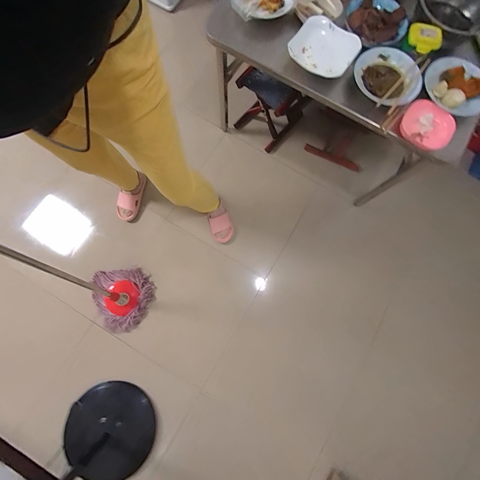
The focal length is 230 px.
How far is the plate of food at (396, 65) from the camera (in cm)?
72.3
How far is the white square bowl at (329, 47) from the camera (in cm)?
74.8
